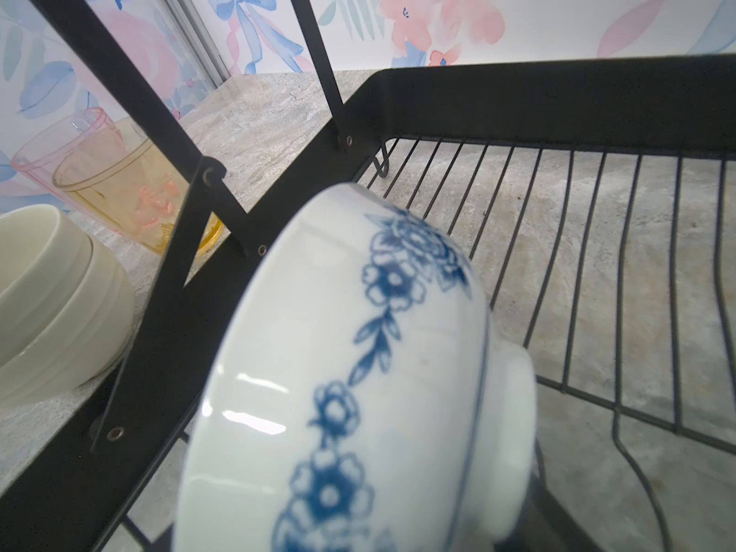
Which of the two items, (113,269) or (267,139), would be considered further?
(267,139)

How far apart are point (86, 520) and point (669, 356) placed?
0.256m

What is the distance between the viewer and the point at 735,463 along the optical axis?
0.378 feet

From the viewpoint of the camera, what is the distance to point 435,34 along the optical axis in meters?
0.362

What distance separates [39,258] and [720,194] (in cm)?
37.3

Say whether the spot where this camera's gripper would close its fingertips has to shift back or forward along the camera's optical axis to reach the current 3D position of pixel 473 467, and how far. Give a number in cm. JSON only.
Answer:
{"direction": "back", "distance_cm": 3.9}

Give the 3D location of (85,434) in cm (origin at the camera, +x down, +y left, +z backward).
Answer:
(5.7, 10.8, -11.9)

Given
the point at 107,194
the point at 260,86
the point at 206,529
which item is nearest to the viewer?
the point at 206,529

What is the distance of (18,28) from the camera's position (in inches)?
15.04

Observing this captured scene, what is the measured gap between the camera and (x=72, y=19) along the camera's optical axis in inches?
3.43

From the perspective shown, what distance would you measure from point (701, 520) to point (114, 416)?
0.727 feet

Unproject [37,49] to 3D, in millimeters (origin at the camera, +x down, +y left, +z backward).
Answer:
(-272, 420, -399)

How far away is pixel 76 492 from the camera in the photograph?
0.391ft

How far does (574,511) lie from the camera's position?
0.120 metres

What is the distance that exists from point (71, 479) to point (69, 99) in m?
0.531

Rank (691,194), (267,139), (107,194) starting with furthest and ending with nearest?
(267,139), (107,194), (691,194)

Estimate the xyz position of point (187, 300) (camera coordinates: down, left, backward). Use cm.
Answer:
(1.0, 8.0, -13.9)

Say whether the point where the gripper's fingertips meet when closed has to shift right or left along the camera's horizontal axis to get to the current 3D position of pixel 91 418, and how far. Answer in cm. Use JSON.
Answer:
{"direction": "left", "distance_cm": 10.7}

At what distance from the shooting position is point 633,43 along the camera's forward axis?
28.5 cm

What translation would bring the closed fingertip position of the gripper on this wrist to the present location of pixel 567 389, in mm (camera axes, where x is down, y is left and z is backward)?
(-1, -92, -48)

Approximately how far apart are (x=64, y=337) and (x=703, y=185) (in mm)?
380

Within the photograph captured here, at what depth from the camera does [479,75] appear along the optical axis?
0.614 ft

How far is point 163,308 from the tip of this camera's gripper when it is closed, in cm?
9.8

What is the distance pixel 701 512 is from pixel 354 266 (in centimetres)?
15.7

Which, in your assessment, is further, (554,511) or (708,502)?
(708,502)

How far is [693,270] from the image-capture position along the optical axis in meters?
0.154
